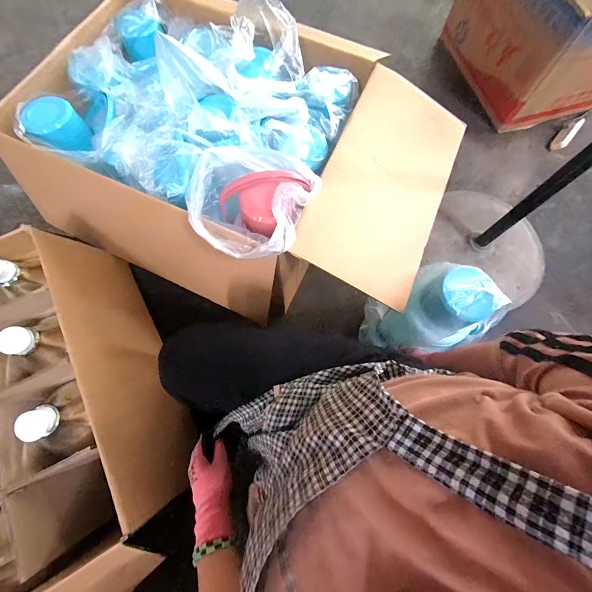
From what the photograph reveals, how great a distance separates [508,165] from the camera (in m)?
1.008

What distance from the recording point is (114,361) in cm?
55.0

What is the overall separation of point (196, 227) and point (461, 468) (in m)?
0.448

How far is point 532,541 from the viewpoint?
0.446 feet

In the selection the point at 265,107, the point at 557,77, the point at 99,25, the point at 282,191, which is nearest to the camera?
the point at 282,191

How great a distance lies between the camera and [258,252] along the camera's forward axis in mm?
443

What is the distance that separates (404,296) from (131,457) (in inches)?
21.44

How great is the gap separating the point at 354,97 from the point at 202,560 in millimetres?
834

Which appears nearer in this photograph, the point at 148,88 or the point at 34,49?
the point at 148,88

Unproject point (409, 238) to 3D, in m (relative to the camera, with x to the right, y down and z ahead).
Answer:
(0.218, -0.110, 0.556)

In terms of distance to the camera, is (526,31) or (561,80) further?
(561,80)

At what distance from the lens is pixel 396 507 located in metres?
0.188

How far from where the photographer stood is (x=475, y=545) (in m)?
0.152

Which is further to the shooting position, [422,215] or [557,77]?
[557,77]

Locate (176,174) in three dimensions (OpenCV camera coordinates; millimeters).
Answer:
(-204, -208, 494)

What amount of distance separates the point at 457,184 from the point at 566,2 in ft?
1.604

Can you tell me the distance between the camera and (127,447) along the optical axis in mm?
485

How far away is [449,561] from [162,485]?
19.71 inches

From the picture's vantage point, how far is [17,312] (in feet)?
2.006

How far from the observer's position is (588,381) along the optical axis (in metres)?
0.188

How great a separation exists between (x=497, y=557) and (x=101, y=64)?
3.025 feet

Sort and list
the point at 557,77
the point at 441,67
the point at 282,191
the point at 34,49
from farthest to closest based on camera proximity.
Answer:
1. the point at 34,49
2. the point at 441,67
3. the point at 557,77
4. the point at 282,191

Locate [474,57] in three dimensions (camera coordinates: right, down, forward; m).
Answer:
(0.651, -0.872, 1.060)
